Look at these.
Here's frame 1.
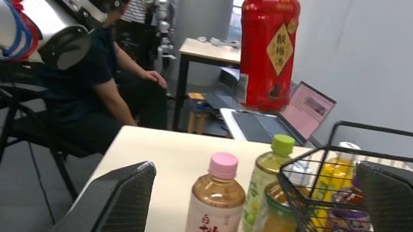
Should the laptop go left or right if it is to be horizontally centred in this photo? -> left
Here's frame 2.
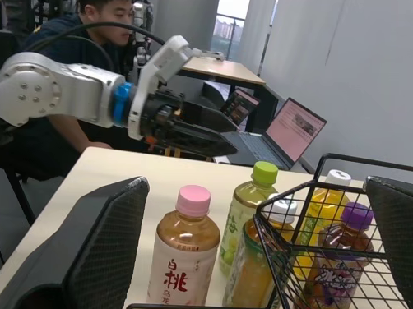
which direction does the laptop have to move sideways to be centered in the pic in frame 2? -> left
